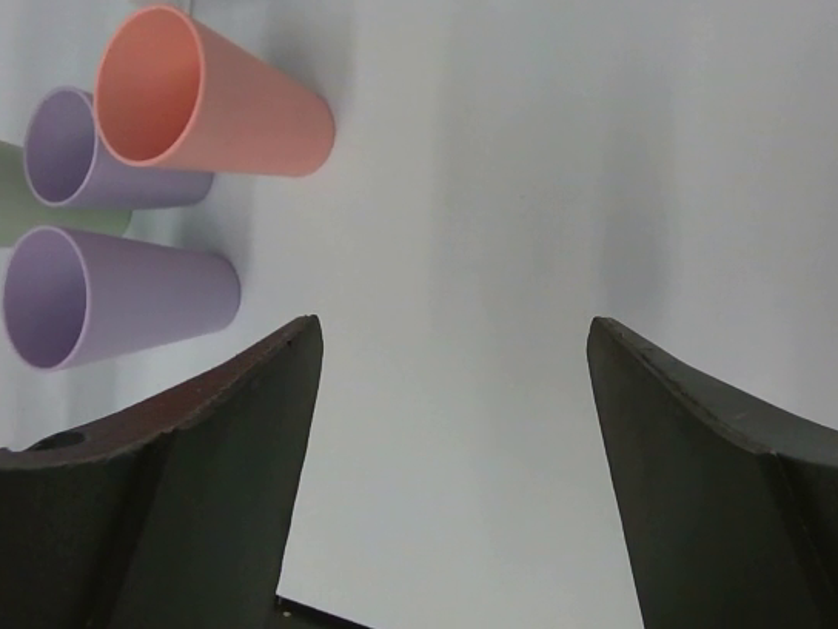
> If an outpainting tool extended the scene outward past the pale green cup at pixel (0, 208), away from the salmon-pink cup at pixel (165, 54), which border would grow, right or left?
Left
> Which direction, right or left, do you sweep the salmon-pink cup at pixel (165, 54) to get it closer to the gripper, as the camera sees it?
Right
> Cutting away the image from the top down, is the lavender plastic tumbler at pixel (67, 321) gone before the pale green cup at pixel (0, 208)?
No
